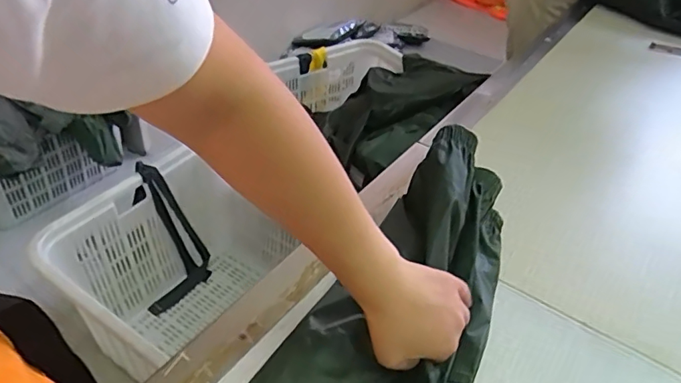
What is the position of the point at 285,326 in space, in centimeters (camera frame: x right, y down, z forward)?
(-5.2, 12.8, 49.1)

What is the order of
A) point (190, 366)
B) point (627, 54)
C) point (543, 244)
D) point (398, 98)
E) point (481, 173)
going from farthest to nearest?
point (398, 98)
point (543, 244)
point (627, 54)
point (481, 173)
point (190, 366)

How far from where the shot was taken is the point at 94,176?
1752 millimetres

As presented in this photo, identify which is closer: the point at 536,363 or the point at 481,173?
the point at 536,363

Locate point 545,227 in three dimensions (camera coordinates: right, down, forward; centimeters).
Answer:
(47.6, 8.3, 120.2)

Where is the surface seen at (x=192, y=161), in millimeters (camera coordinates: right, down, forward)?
(-424, -85, 1480)

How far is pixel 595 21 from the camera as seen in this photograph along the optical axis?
1138mm

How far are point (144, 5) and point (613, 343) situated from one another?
0.49m

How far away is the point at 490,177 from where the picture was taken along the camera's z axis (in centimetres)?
59.2

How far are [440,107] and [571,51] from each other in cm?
41.5

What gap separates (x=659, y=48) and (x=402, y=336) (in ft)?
3.14

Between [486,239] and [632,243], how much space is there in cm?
72.8

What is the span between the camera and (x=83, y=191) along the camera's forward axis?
1783 mm

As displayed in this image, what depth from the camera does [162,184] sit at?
52.03 inches

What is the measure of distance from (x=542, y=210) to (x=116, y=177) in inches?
55.36

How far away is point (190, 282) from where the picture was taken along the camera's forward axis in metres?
1.48

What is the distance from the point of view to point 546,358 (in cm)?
48.2

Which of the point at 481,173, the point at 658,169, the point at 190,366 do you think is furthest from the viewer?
the point at 658,169

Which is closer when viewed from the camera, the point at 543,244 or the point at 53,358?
the point at 53,358

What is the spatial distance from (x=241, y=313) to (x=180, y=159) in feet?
3.45

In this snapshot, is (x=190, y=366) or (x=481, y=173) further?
(x=481, y=173)

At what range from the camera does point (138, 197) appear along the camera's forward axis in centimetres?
132.6

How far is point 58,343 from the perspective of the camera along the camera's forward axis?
0.41 metres
